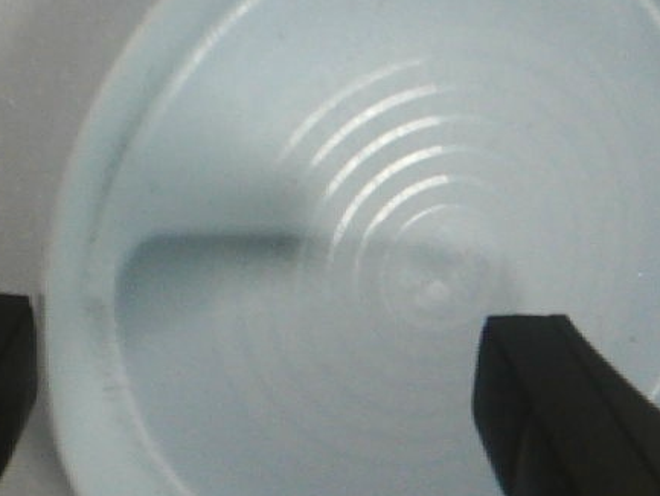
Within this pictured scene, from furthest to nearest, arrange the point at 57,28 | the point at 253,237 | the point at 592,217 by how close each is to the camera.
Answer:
the point at 592,217
the point at 253,237
the point at 57,28

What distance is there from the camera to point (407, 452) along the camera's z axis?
0.196m

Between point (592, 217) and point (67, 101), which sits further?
point (592, 217)

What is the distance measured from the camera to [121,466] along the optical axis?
0.168m

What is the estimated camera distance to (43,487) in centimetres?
16.4

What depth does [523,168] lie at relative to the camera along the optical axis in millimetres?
185

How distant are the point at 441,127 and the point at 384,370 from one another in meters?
0.060

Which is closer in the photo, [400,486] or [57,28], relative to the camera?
[57,28]

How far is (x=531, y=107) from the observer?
18.0cm

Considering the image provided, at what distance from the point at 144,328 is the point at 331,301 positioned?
43mm

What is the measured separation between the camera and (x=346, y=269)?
0.174 metres

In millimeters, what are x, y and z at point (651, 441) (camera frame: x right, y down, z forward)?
(34, 20, 86)

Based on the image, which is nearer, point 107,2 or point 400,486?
point 107,2

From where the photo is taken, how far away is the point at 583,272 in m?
0.202

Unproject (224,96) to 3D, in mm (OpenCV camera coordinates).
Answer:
(-22, -31, 151)

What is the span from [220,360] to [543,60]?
102 millimetres

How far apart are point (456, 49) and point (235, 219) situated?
62 millimetres

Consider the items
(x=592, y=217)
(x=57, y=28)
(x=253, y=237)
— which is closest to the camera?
(x=57, y=28)

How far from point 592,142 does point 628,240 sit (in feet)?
0.101

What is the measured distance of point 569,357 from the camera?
0.329 ft

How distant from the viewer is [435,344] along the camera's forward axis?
0.190 meters

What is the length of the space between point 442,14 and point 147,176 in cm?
7.3

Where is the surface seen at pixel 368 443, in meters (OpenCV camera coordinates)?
(0.009, 0.048, 0.191)
